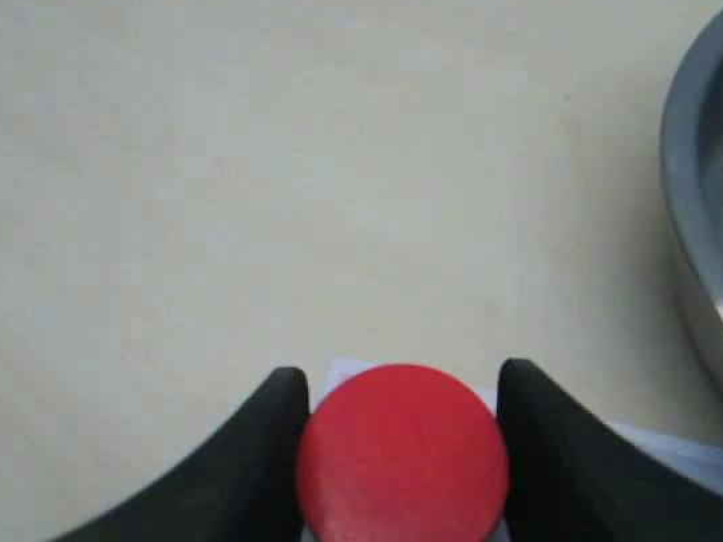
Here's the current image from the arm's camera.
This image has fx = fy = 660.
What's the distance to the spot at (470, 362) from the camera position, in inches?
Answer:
7.0 inches
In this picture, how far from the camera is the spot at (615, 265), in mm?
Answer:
188 millimeters
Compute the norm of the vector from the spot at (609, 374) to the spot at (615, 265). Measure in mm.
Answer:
34 millimeters
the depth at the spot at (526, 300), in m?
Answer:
0.186 meters
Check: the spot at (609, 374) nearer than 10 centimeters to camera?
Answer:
No
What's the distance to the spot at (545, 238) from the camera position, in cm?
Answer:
19.6 centimeters
